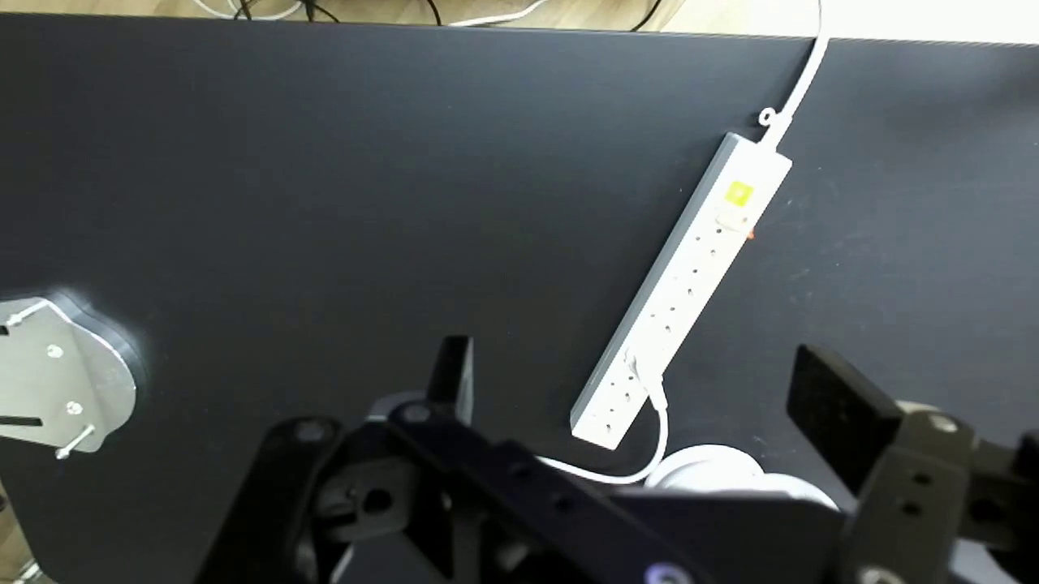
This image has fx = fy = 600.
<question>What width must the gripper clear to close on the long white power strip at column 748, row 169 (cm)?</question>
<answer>It measures about 6 cm.</answer>
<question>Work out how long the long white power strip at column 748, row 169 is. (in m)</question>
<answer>Roughly 0.32 m at its longest.</answer>
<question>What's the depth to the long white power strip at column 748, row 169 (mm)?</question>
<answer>Roughly 495 mm.</answer>
